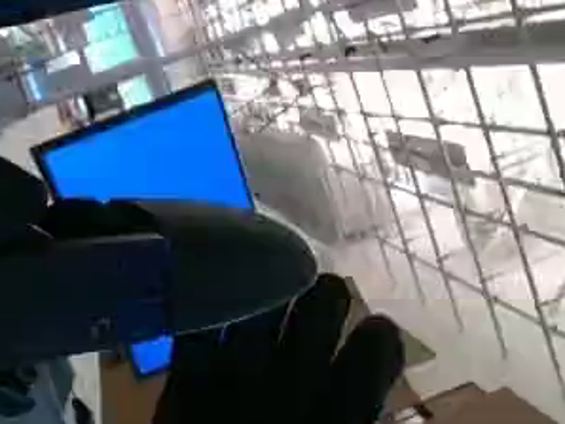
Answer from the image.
### What is the Euclidean distance between the point at 110,137 and the point at 330,209? [meters]
4.10

### closer to camera: the point at 412,46 or the point at 109,171?
point at 109,171

### what is distance of the point at 330,209 to the camera
[meters]
5.37

